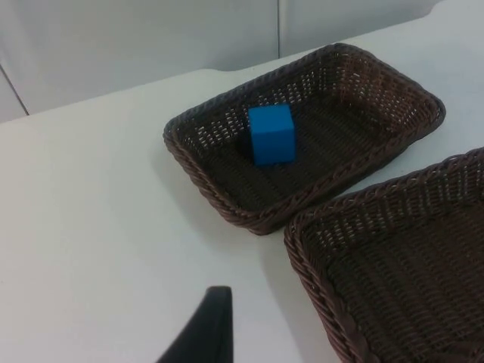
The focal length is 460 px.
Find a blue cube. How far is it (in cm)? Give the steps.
Location: (271, 134)
Opposite edges: (269, 105), (276, 163)
Size in the image = √((276 − 269)² + (163 − 105)²) = 58 px
True size ≈ 7.0 cm
Distance = focal length × true size ÷ size in the image = 460 × 7.0 ÷ 58 = 55.5 cm
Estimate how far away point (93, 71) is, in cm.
66.2
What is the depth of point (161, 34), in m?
0.658
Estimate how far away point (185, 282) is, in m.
0.486
